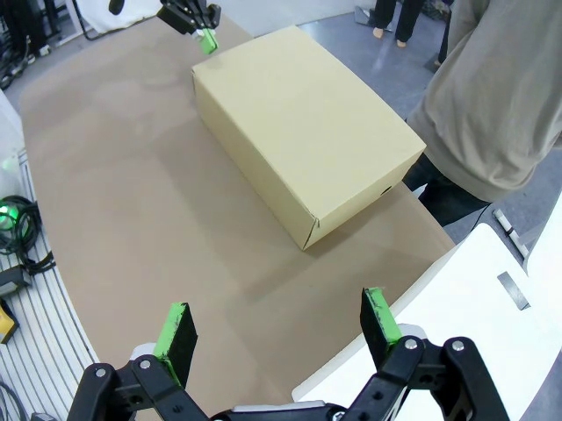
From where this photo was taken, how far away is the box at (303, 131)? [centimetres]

42.8 centimetres

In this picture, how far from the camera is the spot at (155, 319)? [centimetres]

42.5 centimetres

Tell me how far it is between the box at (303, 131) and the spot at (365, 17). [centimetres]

267.7 centimetres

